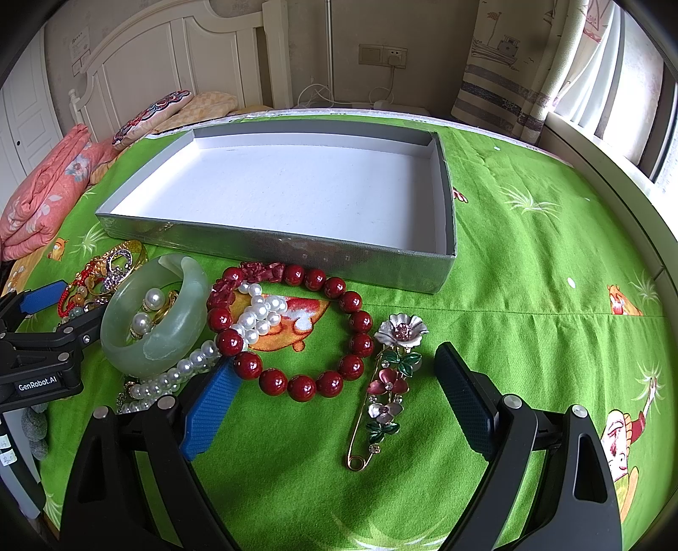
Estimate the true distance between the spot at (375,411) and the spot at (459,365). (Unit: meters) 0.039 metres
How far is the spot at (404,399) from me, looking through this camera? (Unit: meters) 0.105 metres
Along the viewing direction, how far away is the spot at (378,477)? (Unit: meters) 0.084 metres
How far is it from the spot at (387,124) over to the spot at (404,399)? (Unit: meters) 0.233 metres
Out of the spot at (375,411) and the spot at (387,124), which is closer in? The spot at (375,411)
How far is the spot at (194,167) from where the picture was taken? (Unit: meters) 0.238 metres
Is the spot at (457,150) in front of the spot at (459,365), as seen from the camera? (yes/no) No
